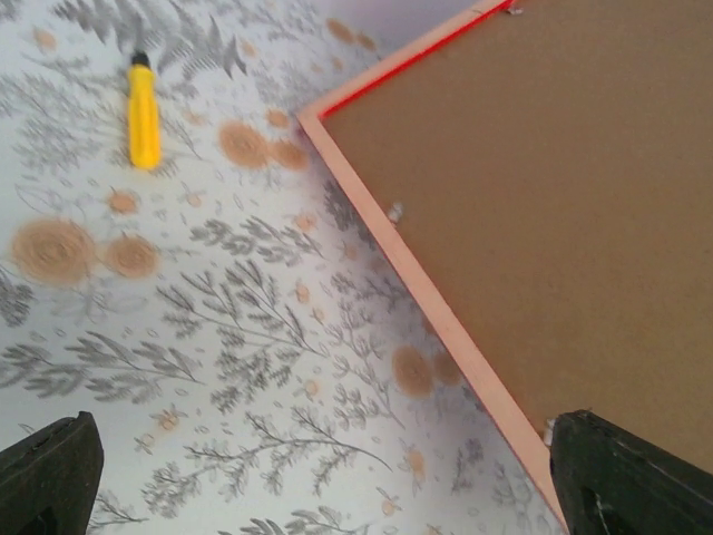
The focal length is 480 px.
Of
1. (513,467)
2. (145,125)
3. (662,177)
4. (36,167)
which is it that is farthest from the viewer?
(513,467)

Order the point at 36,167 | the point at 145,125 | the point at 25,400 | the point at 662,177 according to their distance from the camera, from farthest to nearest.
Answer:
the point at 662,177 → the point at 145,125 → the point at 36,167 → the point at 25,400

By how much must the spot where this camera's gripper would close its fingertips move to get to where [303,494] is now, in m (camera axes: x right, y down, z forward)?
(-0.024, 0.097, 0.181)

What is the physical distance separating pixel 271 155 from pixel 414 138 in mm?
117

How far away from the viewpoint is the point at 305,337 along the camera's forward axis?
0.33 meters

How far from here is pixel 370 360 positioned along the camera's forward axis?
354mm

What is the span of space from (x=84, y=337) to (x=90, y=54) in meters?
0.21

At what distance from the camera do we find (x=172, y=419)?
9.81 inches

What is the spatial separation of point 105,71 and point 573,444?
0.36 metres

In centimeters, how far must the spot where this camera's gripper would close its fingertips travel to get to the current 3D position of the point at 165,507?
18.0

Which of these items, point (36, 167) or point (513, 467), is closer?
point (36, 167)

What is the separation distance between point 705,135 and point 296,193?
0.28m

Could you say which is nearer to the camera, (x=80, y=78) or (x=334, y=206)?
(x=80, y=78)

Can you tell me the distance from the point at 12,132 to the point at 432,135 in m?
0.29

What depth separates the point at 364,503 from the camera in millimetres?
298

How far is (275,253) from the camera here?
0.35m

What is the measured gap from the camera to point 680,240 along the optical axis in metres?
0.32

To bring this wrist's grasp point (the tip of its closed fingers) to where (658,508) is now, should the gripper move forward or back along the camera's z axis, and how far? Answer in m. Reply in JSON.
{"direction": "back", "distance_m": 0.027}

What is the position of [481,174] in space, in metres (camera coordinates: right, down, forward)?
(0.091, -0.069, 0.365)

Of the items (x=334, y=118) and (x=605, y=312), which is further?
(x=334, y=118)

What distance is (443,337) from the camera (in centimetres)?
31.6

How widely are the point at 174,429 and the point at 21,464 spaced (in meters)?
0.19

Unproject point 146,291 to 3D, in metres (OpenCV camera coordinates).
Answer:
(-0.123, 0.014, 0.272)

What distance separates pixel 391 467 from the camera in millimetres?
323

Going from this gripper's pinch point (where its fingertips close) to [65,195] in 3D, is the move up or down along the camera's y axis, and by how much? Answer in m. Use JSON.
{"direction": "up", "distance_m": 0.076}

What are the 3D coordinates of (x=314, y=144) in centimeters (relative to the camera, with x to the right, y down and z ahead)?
(-3.6, -10.4, 40.7)

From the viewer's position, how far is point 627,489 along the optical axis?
0.07 meters
